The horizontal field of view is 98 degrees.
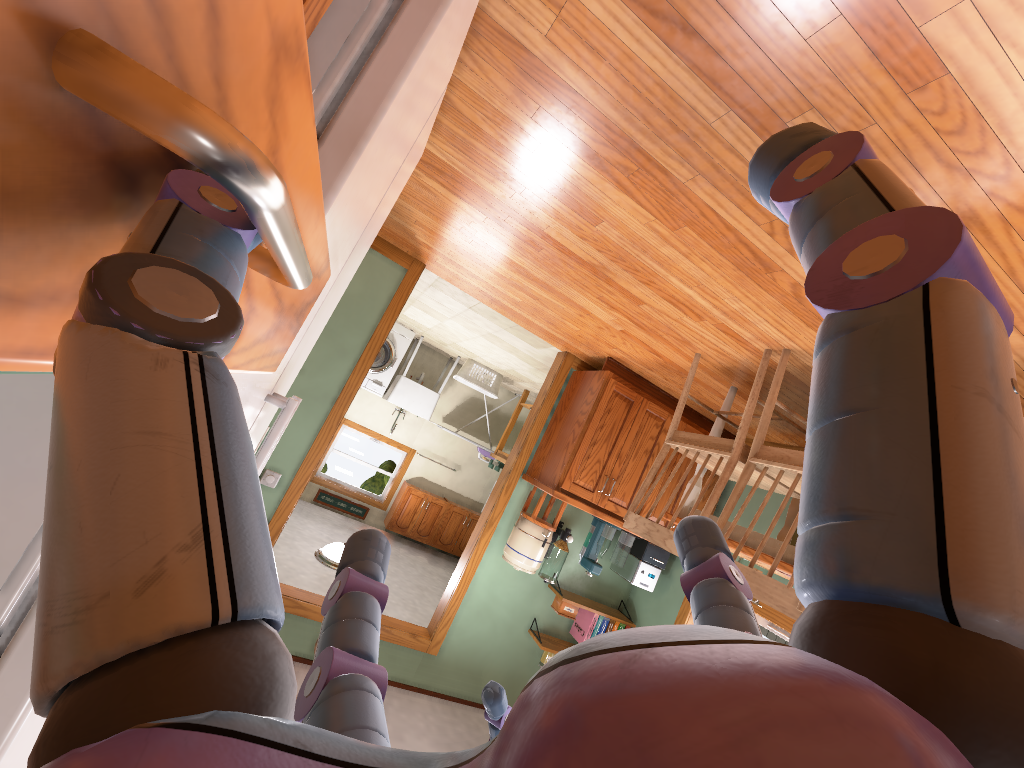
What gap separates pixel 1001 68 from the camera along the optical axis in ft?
2.13

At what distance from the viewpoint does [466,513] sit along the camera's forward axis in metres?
5.72

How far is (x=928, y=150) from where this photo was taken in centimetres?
80.1

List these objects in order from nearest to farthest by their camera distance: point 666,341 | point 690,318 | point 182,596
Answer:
1. point 182,596
2. point 690,318
3. point 666,341

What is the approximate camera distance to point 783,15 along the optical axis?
28.00 inches

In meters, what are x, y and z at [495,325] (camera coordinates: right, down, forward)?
(-0.122, -0.434, 3.294)

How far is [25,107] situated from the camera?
0.226 ft

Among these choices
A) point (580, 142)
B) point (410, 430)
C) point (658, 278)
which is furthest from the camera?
point (410, 430)

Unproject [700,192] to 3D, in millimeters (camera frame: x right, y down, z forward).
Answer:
(485, -493, 1144)

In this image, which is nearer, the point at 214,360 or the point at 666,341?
the point at 214,360

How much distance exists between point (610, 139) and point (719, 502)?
8.659ft

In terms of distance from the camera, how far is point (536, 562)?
269.3 cm

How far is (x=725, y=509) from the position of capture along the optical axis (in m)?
1.59

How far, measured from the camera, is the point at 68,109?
76 mm

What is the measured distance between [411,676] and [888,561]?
3.29 metres

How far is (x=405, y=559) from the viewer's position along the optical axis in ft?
16.43

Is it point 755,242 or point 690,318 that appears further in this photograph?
point 690,318

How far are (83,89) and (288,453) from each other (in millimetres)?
2702

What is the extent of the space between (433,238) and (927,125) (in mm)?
1887

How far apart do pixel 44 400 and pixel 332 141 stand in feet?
1.42

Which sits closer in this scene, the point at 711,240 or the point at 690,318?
the point at 711,240

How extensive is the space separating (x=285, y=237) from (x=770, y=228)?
1.32 m

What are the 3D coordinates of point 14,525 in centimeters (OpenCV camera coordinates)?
(-51.9, 14.8, 46.4)
